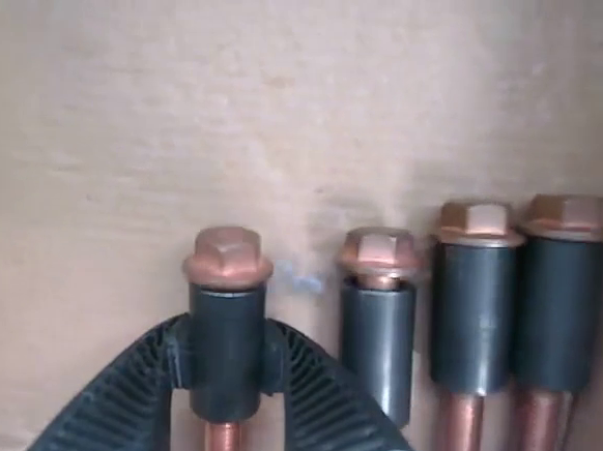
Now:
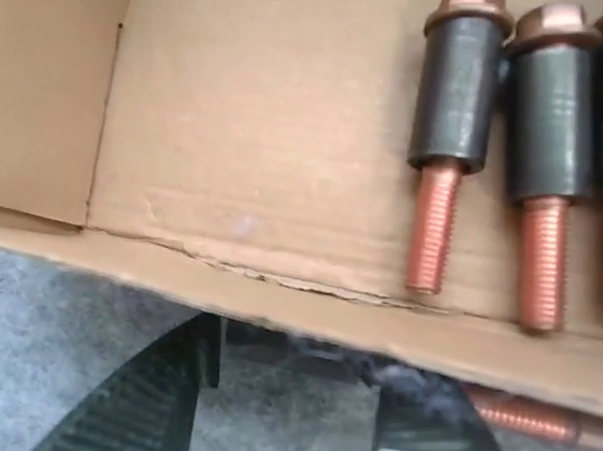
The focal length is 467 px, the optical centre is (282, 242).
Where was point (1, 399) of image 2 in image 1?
out of view
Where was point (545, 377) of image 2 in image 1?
out of view
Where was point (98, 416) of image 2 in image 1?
on the gripper
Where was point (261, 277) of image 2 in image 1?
out of view
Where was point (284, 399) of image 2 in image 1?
out of view
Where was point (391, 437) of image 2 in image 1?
on the gripper
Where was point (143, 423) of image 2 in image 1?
on the gripper
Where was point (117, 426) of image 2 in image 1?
on the gripper
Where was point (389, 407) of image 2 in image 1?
on the gripper
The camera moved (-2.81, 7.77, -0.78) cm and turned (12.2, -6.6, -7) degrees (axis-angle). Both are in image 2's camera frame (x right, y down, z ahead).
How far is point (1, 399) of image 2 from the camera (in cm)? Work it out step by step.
In image 1: out of view, so can't triangulate
Estimated depth ≈ 15.9 cm
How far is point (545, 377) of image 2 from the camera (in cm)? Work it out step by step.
In image 1: out of view, so can't triangulate
Estimated depth ≈ 8.3 cm
